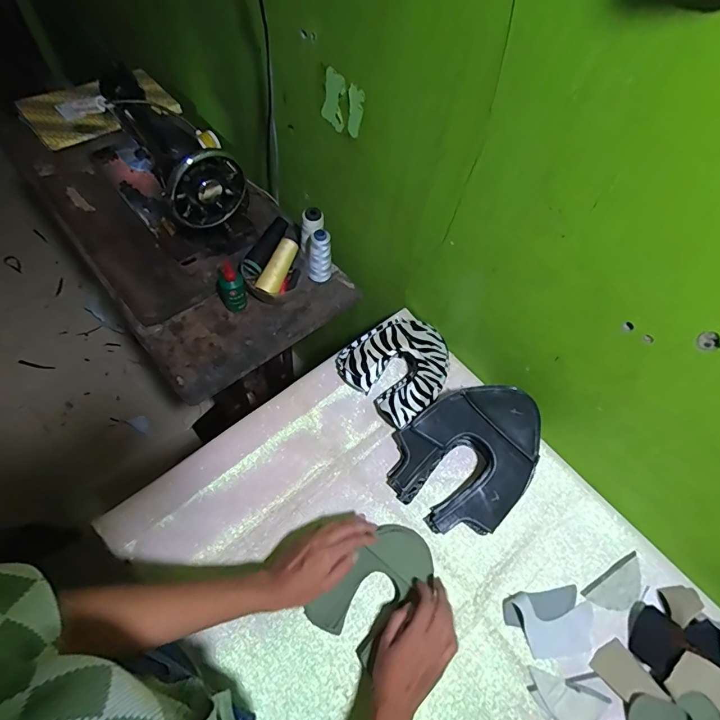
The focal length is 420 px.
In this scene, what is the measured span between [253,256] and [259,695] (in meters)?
0.666

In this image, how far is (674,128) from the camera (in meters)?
0.363

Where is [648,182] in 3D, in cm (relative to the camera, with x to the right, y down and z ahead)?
(27.3, -16.8, 40.0)

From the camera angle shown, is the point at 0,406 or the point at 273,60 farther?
the point at 0,406

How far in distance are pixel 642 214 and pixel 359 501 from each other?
51.7 centimetres

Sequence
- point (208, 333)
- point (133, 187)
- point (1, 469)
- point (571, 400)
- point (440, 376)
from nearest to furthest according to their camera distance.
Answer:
point (571, 400), point (440, 376), point (208, 333), point (133, 187), point (1, 469)

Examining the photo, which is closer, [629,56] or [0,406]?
[629,56]

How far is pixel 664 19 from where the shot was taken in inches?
13.05

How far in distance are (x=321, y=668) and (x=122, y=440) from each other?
116.3 centimetres

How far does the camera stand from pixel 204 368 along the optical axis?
0.745 m

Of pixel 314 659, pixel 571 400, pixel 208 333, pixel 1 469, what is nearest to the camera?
pixel 314 659

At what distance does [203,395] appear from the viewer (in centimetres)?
73.8

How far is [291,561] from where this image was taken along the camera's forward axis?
1.716ft

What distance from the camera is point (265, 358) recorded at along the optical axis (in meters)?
0.777

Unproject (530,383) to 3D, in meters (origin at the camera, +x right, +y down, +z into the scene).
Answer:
(0.271, 0.038, 0.674)

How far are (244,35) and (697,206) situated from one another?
84.4cm

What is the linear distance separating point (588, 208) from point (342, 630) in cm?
60.4

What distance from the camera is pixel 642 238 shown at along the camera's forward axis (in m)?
0.433

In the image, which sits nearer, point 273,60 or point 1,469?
point 273,60

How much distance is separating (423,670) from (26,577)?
1.350 feet

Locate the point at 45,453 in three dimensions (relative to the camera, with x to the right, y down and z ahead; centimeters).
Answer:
(-104.2, 31.0, 140.6)

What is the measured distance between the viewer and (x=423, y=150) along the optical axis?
603mm

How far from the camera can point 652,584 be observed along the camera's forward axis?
63.1 centimetres
